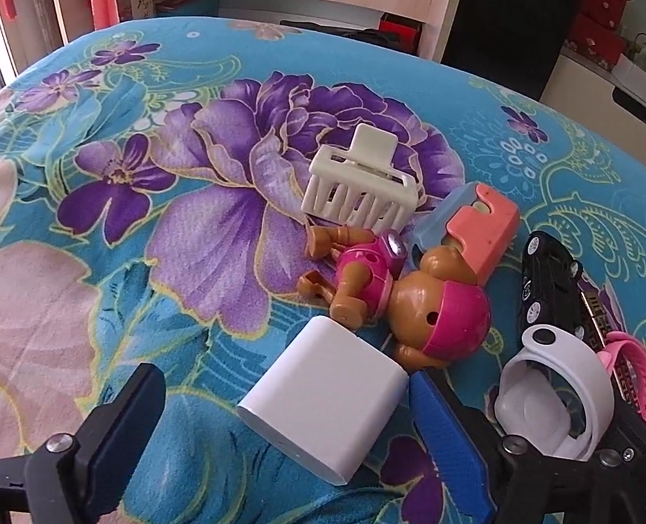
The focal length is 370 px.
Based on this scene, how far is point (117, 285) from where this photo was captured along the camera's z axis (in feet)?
0.463

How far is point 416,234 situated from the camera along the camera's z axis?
16.6 centimetres

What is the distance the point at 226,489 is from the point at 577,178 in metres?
0.312

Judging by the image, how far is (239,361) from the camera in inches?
5.19

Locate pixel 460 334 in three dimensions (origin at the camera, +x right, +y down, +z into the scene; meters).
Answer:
(0.050, 0.025, 0.124)

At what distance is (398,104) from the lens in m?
0.256

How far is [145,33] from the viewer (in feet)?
0.964

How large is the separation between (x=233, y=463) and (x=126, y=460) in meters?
0.048

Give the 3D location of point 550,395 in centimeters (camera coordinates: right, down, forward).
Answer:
(10.5, 5.9, 13.6)

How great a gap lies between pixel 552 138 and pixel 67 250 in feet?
1.192

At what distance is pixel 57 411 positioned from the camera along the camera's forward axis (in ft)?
0.340

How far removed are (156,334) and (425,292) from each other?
103 millimetres

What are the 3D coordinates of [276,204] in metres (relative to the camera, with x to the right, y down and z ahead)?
(-0.023, -0.029, 0.180)

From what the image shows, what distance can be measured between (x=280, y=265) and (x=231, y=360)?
0.048m

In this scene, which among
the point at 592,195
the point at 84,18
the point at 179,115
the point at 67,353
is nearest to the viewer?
the point at 67,353

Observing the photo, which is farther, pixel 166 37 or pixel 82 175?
pixel 166 37

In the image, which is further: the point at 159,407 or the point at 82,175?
the point at 82,175

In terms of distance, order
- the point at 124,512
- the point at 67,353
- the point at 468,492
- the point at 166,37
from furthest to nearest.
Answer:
1. the point at 166,37
2. the point at 67,353
3. the point at 124,512
4. the point at 468,492

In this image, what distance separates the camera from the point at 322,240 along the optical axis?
0.473ft

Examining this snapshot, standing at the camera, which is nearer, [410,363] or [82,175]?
[410,363]

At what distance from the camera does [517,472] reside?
59 mm

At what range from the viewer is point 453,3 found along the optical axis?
676 mm

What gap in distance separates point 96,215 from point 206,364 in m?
0.099
